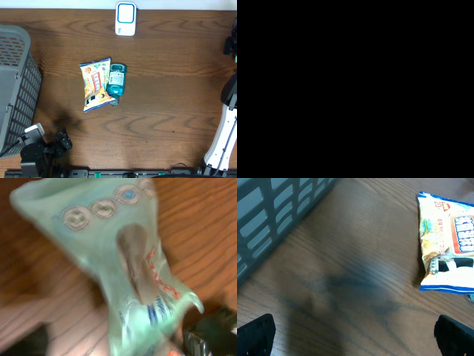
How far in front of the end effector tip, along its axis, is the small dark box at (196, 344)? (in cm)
5.0 centimeters ahead.

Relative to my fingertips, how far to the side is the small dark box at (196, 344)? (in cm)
Roughly 7.3 centimeters right for the small dark box at (196, 344).

